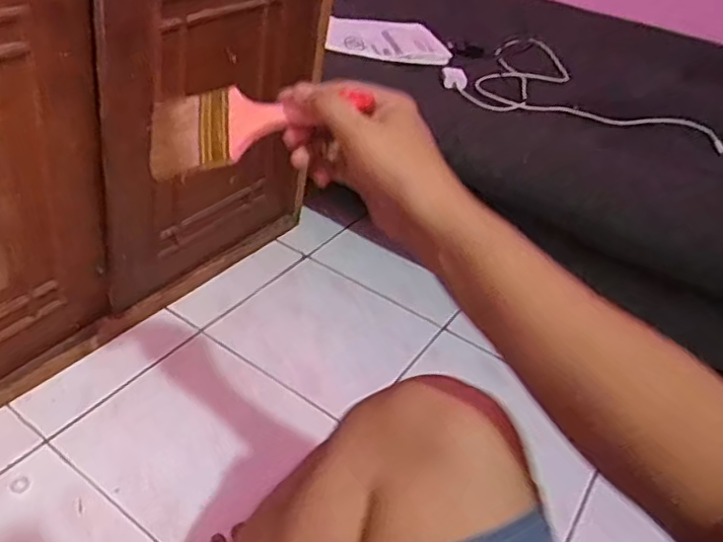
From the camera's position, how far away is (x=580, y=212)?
3.496 ft

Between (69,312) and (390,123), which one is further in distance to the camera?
(69,312)

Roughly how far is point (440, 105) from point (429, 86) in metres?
0.05

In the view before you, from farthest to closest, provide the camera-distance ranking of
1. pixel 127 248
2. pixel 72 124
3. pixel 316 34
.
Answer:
pixel 316 34 > pixel 127 248 > pixel 72 124

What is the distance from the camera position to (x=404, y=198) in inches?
16.49

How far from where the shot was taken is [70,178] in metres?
0.78

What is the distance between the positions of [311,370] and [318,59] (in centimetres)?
58.0

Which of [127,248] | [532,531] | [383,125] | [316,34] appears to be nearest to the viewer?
[383,125]

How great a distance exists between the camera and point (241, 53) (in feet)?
3.15

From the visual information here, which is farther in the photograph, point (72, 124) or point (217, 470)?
point (217, 470)

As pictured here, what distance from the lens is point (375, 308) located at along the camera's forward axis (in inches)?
44.86

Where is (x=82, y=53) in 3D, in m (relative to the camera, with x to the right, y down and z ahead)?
(-0.340, -0.267, 0.724)

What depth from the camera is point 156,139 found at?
1.578 feet

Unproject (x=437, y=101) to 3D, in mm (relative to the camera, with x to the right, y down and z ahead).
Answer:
(155, -355, 1338)

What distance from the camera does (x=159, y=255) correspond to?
1.02 metres

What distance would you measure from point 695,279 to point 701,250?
0.07 metres

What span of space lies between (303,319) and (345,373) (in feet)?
0.41

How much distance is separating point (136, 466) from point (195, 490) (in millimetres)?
87

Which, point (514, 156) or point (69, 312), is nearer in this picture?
point (69, 312)

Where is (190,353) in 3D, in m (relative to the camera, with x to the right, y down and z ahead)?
(-0.276, 0.132, 0.992)

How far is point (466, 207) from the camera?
40.9 centimetres

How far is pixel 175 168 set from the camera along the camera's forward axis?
475mm

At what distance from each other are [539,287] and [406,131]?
0.13m
